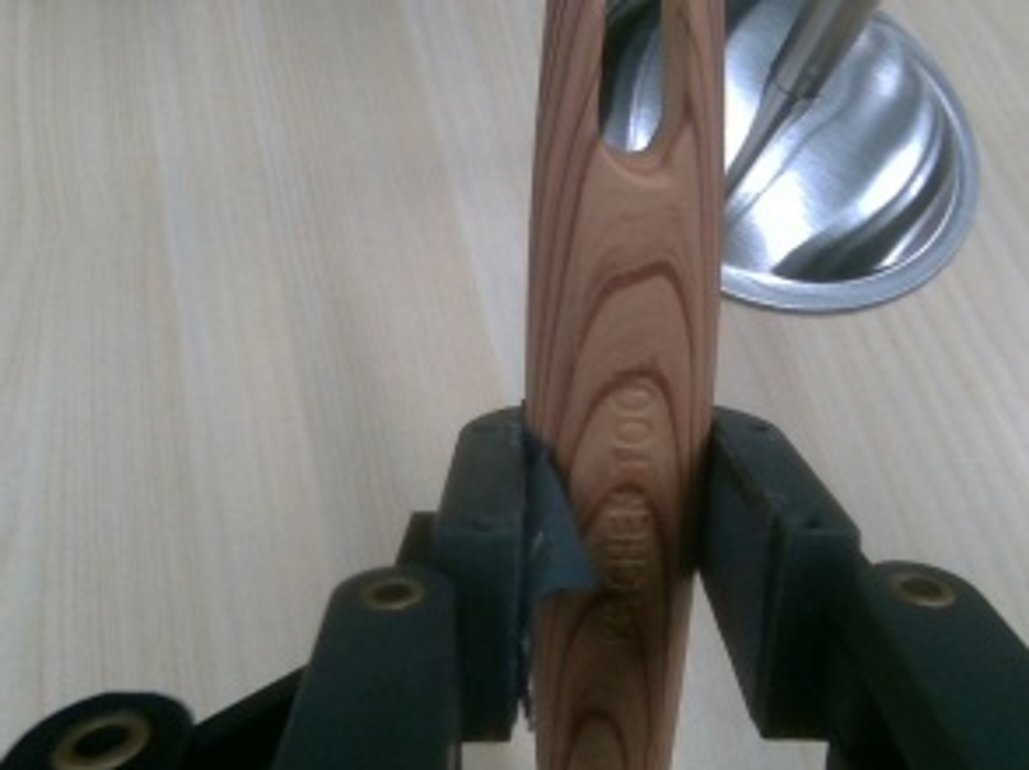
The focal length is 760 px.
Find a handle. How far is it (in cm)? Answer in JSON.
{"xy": [628, 351], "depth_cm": 8.6}
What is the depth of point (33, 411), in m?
0.190
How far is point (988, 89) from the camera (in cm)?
27.6
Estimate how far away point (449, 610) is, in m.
0.068
